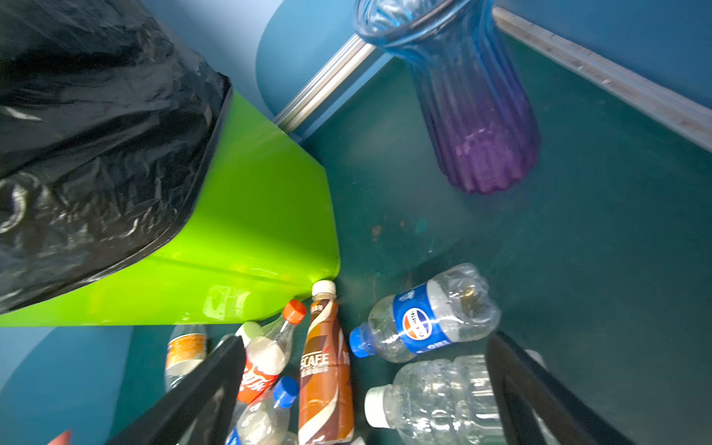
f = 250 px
Question: As the camera sees it, how much left or right, up or down, and forward or back does the blue-labelled bottle seen at <446, 311> need to travel to get to the white cap seen at <374, 410>?
Options: left 6 cm, up 9 cm, forward 2 cm | right 6 cm, up 9 cm, forward 2 cm | right 6 cm, down 9 cm, forward 2 cm | left 6 cm, down 9 cm, forward 2 cm
Answer: left 6 cm, down 9 cm, forward 2 cm

Question: The blue-labelled bottle seen at <446, 311> stays where it is. Does the blue cap seen at <285, 393> need to be moved left or right to reach it?
Options: right | left
Answer: right

Question: Ignoring left and right, is the blue-labelled bottle seen at <446, 311> up or down from the blue cap seen at <285, 393> in the picture?
Options: down | up
Answer: up

